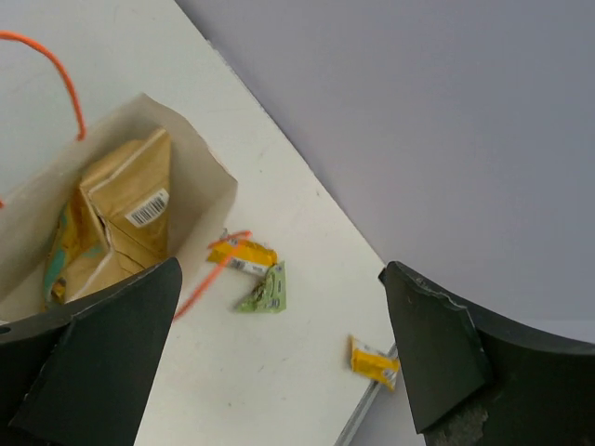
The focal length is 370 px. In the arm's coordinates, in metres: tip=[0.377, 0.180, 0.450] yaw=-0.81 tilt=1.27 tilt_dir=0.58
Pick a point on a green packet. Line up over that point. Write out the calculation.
Green packet: pixel (267, 297)
Going straight down, the gripper lands at: (138, 328)
Error right in the image ≈ 0.182 m
Error up in the image ≈ 0.055 m
Image right, in the arm's axes = (cos(yaw), sin(yaw)) = (cos(-0.81), sin(-0.81)) = (0.689, -0.724)
Image up, in the arm's axes = (-sin(yaw), cos(yaw)) = (0.724, 0.689)
Move = error right * image right + error up * image up = 0.182 * (0.689, -0.724) + 0.055 * (0.724, 0.689) = (0.165, -0.094) m
Target = tip + move = (0.377, 0.180) + (0.165, -0.094) = (0.542, 0.086) m
Distance to move = sqrt(0.165^2 + (-0.094)^2) = 0.190 m
Already lined up (within 0.02 m)? 0.190 >= 0.02, so no
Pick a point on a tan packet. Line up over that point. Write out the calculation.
Tan packet: pixel (114, 218)
Going straight down, the gripper lands at: (138, 328)
Error right in the image ≈ -0.059 m
Error up in the image ≈ 0.086 m
Image right, in the arm's axes = (cos(yaw), sin(yaw)) = (cos(-0.81), sin(-0.81)) = (0.689, -0.724)
Image up, in the arm's axes = (-sin(yaw), cos(yaw)) = (0.724, 0.689)
Move = error right * image right + error up * image up = -0.059 * (0.689, -0.724) + 0.086 * (0.724, 0.689) = (0.022, 0.102) m
Target = tip + move = (0.377, 0.180) + (0.022, 0.102) = (0.399, 0.282) m
Distance to move = sqrt(0.022^2 + 0.102^2) = 0.104 m
Already lined up (within 0.02 m)? 0.104 >= 0.02, so no
